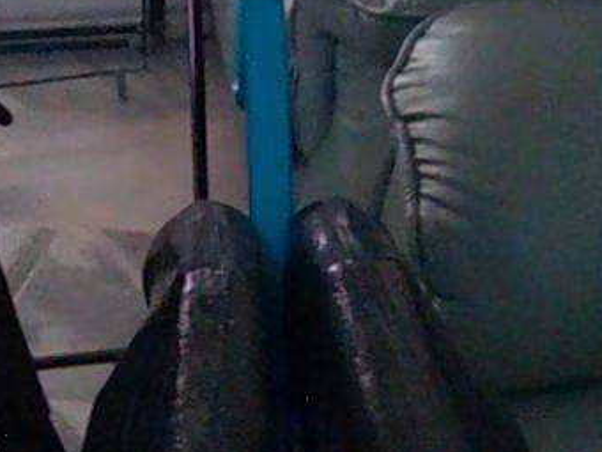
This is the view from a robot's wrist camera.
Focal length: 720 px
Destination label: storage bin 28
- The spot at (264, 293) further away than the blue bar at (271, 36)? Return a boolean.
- false
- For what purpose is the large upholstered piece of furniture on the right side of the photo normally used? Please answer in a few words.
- Sitting and resting
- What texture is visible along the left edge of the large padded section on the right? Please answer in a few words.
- Gathered folds or wrinkles
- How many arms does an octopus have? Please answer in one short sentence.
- An octopus has eight arms.
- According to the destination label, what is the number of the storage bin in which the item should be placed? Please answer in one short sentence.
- The item should be placed in storage bin 28.
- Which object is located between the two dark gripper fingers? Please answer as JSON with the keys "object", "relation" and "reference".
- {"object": "blue bar", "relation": "between", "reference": "two dark gripper fingers"}
